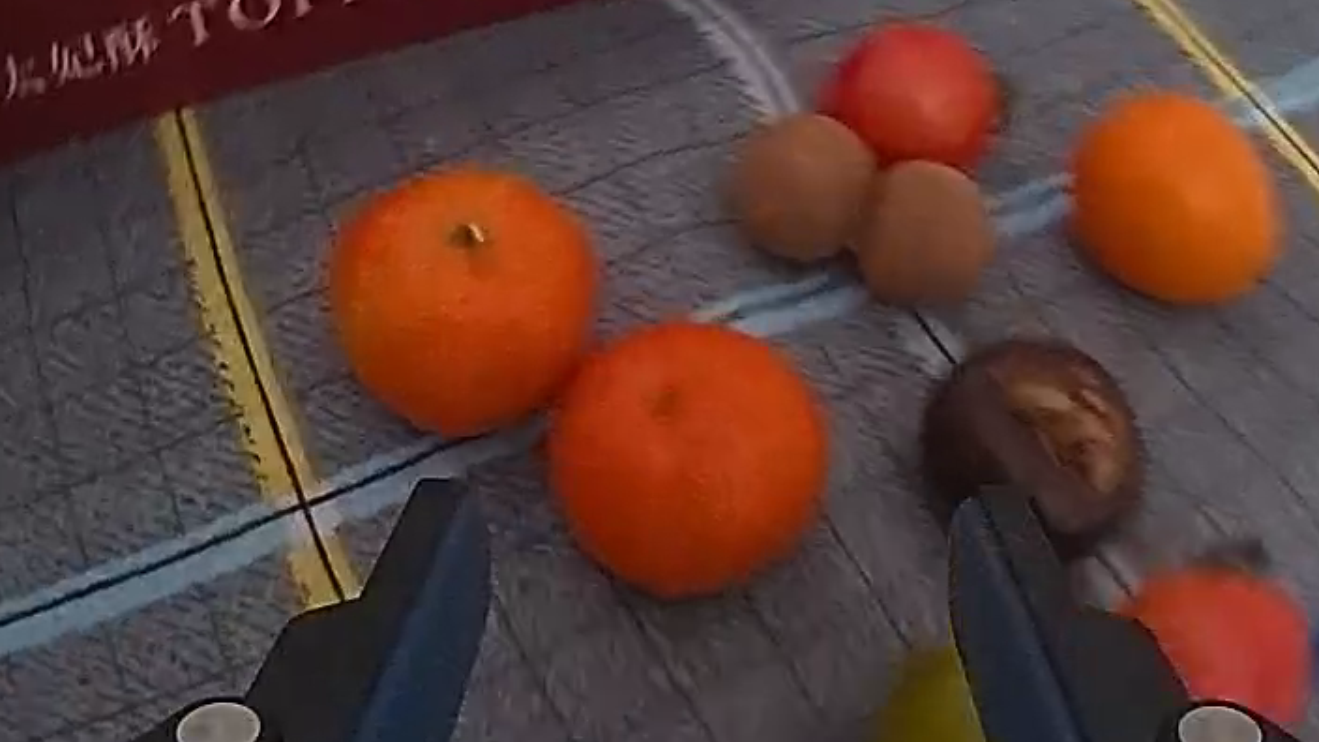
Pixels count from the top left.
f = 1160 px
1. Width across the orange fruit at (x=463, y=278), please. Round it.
Just about 4cm.
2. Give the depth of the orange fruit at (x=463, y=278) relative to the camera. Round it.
About 16cm.
